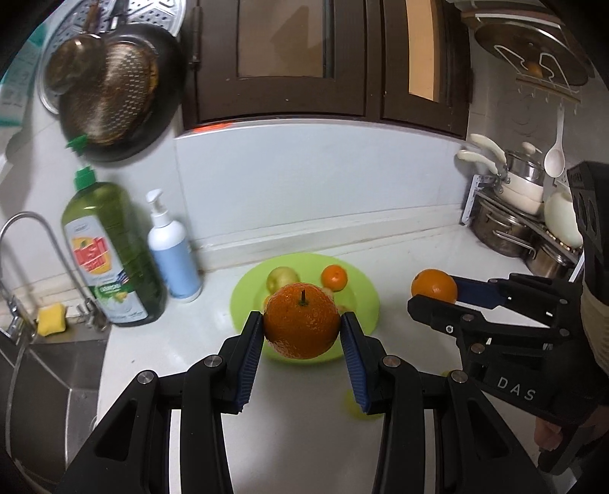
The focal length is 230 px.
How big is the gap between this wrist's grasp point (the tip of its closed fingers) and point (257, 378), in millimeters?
175

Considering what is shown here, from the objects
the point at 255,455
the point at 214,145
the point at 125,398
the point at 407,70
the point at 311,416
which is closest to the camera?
the point at 125,398

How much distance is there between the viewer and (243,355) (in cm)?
7.9

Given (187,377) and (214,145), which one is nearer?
(187,377)

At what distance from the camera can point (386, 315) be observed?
0.335m

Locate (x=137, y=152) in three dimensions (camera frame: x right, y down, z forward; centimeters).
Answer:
(-25.3, -16.4, 26.7)

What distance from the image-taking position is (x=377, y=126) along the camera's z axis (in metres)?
0.396

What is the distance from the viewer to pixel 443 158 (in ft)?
1.540

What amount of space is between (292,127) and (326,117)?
0.106m

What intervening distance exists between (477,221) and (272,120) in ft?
1.979

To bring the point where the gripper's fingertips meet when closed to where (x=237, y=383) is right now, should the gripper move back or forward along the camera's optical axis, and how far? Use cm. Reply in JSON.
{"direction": "back", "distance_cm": 6.3}

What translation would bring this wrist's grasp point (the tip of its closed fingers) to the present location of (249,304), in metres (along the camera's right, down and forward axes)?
(-0.078, 0.035, 0.207)

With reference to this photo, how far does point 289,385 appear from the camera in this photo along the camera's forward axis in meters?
0.247

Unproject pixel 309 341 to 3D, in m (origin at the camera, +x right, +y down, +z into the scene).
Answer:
(0.003, 0.037, 0.099)

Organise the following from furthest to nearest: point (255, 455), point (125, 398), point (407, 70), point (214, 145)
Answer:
point (407, 70), point (214, 145), point (255, 455), point (125, 398)

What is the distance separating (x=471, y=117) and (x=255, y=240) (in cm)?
73.2

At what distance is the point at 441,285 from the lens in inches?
5.28

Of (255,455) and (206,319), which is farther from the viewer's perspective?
(206,319)

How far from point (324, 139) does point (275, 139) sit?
8.7 cm

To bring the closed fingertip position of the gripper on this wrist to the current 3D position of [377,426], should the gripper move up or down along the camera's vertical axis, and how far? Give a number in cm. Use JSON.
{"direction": "down", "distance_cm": 15.1}

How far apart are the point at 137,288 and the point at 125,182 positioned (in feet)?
0.582

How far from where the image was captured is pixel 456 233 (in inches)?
22.08

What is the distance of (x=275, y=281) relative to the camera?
337 millimetres

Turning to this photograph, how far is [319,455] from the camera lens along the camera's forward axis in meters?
0.175

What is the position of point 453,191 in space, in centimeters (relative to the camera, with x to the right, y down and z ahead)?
(43.1, -19.0, 54.6)

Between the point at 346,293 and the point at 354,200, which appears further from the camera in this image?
the point at 354,200

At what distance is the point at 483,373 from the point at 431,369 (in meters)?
0.230
